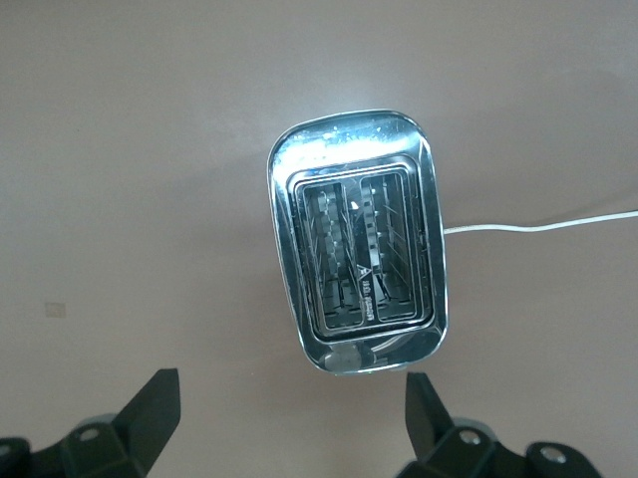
Input: Depth ordering question: the point at [525, 387] in front of the point at [496, 35] relative to the camera? Return a boolean.
Output: false
Input: What's the z-distance of the point at [218, 258] from the camera? Measure in centimetres. Use a full sentence.
Output: The range from the camera to the point at [218, 258] is 54.7 cm.
Input: Depth check: is the point at [92, 138] in front of the point at [309, 300] from the camera's point of view? Return a boolean.
Output: false
Input: Find the distance between the point at [319, 54] and the point at [525, 387]. Measure in centimetres. Use a full sentence.
Output: The distance of the point at [319, 54] from the point at [525, 387] is about 57.4 cm.
Input: how far is the point at [92, 138] from the point at [218, 258] in real life
Measure in centimetres. Use a full sentence.
Output: Taking depth into account, the point at [218, 258] and the point at [92, 138] are 23.2 cm apart.
Input: depth from camera for the point at [319, 54]
Measure in centimetres. Use a full sentence.
Output: By my estimate, the point at [319, 54] is 49.7 cm from the camera.
